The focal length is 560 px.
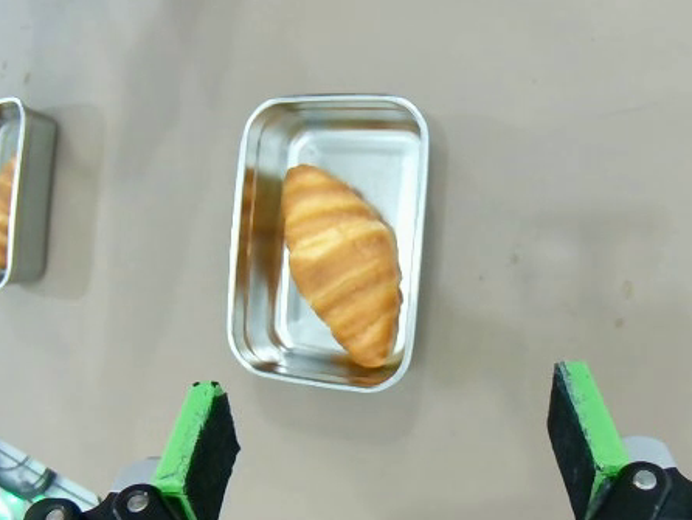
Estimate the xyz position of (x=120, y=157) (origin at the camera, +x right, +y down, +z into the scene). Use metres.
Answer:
(-0.203, -0.091, 0.472)

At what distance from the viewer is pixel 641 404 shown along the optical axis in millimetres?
329

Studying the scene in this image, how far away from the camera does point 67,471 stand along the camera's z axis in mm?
503

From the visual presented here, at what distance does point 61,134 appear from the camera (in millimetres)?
501

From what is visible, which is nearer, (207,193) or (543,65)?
(543,65)

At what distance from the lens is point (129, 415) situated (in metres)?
0.47

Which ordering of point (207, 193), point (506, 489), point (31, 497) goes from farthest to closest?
point (31, 497)
point (207, 193)
point (506, 489)

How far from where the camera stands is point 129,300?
468 mm

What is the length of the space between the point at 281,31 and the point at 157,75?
0.406ft

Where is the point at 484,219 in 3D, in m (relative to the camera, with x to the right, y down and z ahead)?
(0.092, -0.027, 0.366)

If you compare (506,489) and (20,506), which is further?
(20,506)

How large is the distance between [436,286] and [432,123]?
0.11 metres

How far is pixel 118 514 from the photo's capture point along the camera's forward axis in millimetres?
87

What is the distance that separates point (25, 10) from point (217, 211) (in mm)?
387

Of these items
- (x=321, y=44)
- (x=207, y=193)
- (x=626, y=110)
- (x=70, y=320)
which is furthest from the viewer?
(x=70, y=320)

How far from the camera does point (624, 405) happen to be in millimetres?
333

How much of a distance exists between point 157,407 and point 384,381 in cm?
22.7

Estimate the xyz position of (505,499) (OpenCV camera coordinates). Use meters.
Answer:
(0.110, 0.168, 0.359)

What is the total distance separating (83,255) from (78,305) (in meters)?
0.05

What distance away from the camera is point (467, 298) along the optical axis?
1.214ft

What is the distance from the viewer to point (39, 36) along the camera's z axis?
0.52m

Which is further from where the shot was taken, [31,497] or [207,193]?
[31,497]

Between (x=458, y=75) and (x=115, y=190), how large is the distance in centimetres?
31.0
